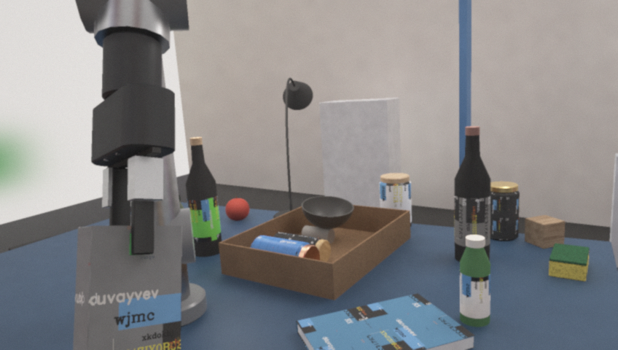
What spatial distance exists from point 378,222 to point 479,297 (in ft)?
1.686

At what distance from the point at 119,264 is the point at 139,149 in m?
0.112

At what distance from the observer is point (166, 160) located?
0.800 metres

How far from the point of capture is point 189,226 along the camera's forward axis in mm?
814

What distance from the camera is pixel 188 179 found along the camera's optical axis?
3.761ft

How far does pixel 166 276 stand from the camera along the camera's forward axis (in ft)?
1.541

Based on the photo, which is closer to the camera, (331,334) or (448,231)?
(331,334)

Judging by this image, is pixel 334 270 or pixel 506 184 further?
pixel 506 184

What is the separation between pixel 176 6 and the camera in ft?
1.628

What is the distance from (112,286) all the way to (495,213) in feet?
3.128

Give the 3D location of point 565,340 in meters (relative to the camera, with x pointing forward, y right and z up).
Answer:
(0.704, 0.394, -0.255)

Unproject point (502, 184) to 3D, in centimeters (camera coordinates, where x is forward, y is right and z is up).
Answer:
(114.7, 48.5, -2.3)

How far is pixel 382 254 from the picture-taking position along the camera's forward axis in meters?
1.066

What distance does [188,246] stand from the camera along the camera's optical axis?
31.89 inches

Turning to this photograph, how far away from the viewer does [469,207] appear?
0.990m

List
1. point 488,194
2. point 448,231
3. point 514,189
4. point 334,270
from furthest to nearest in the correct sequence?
1. point 448,231
2. point 514,189
3. point 488,194
4. point 334,270

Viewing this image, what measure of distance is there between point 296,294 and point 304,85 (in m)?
0.953
